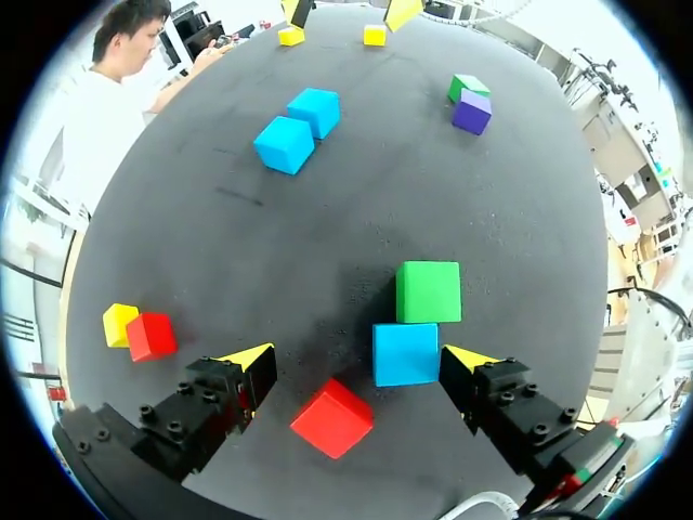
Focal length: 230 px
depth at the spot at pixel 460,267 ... 14.0 centimetres
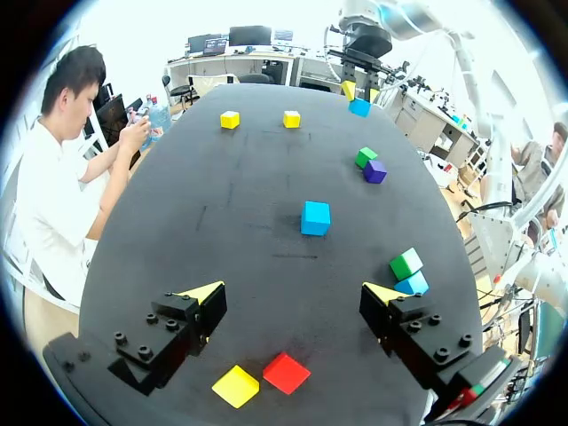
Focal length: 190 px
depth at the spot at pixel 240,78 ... 117.8 centimetres
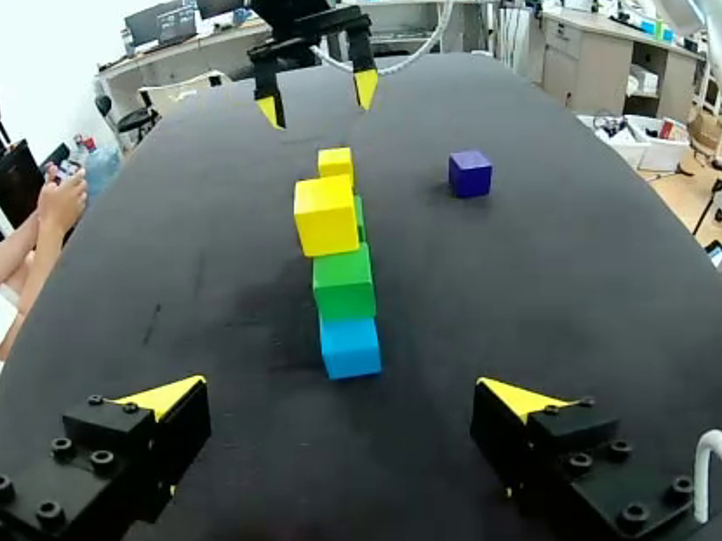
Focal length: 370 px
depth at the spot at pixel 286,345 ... 23.1 centimetres
